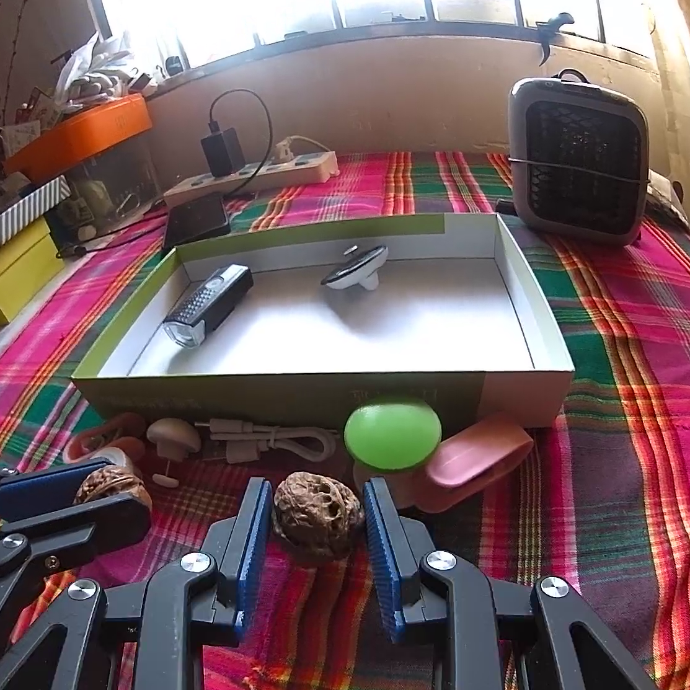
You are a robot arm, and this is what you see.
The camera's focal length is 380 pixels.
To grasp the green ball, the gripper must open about 0.033 m.
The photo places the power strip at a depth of 0.415 m.
